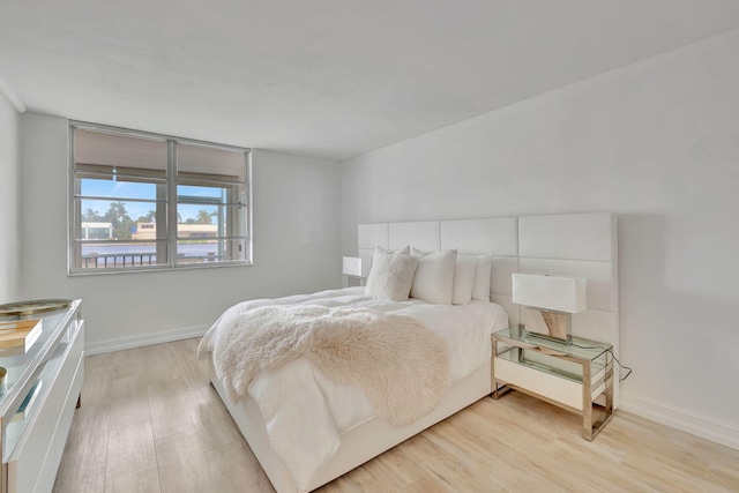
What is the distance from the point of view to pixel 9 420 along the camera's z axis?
0.99 meters

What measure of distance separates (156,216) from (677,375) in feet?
16.7

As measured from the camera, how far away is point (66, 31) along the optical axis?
186 cm

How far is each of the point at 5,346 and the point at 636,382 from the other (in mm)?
3578

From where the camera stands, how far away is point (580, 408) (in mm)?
2031

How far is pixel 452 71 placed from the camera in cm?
235

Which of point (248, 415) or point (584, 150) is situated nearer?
point (248, 415)

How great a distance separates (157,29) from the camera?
6.07 ft

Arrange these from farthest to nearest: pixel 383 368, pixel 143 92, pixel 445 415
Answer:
pixel 143 92, pixel 445 415, pixel 383 368

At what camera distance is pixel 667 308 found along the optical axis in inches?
84.7

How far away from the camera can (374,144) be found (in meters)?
4.24

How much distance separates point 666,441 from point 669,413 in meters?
0.26

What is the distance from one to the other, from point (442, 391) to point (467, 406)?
1.70ft

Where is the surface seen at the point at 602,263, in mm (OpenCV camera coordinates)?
(1638, 122, 2283)

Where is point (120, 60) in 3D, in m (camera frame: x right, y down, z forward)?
(-1.66, -1.24, 2.16)

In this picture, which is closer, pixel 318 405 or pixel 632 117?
pixel 318 405

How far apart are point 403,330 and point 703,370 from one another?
1.89 meters

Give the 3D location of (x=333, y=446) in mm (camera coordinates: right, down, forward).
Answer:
(-167, 918, 1490)

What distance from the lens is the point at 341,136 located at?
3.88 m

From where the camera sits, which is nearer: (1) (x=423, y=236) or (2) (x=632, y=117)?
(2) (x=632, y=117)

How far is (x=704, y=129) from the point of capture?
6.53 feet

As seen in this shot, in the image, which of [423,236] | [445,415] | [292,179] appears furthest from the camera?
[292,179]

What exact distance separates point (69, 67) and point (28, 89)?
720 millimetres
